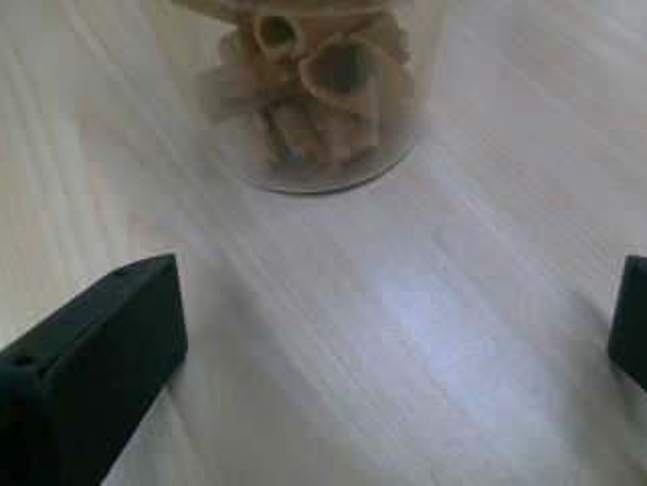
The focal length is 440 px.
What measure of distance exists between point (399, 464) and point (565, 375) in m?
0.040

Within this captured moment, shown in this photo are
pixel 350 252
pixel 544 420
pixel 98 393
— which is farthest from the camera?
pixel 350 252

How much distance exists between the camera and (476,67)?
0.133m

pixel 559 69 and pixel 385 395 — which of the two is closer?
pixel 385 395

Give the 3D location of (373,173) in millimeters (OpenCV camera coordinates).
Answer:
(13, -18, 114)

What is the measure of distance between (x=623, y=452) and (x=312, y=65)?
0.099 m

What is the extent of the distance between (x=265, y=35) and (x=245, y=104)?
0.66 inches

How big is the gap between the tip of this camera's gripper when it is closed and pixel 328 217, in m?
0.022

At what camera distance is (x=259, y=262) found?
0.353 feet

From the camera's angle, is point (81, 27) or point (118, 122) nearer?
point (118, 122)

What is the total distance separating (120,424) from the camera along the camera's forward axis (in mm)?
68

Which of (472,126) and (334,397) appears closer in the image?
(334,397)

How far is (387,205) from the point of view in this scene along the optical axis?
11.2 centimetres

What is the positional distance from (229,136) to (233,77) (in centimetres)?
1.8

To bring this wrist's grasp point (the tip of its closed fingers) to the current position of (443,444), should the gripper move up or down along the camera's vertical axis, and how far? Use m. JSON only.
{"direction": "down", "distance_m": 0.032}

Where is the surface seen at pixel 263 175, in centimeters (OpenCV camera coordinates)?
(-1.5, -1.7, 11.2)

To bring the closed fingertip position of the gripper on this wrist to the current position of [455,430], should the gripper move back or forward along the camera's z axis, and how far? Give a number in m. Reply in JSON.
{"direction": "back", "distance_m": 0.024}

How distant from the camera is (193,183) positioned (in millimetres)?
120

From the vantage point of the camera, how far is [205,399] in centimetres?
9.4

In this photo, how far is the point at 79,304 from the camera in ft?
0.220

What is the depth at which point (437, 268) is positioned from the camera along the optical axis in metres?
0.103

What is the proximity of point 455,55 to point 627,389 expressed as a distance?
105 millimetres

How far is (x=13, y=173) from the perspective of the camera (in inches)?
4.94

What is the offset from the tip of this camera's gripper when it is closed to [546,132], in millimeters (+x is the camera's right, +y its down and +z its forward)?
(46, -40, 8)

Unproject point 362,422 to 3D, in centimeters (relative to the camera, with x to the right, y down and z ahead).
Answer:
(0.8, 3.7, 8.9)

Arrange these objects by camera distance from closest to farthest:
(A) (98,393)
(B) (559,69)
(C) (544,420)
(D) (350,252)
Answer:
(A) (98,393) → (C) (544,420) → (D) (350,252) → (B) (559,69)

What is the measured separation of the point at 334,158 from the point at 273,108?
19 mm
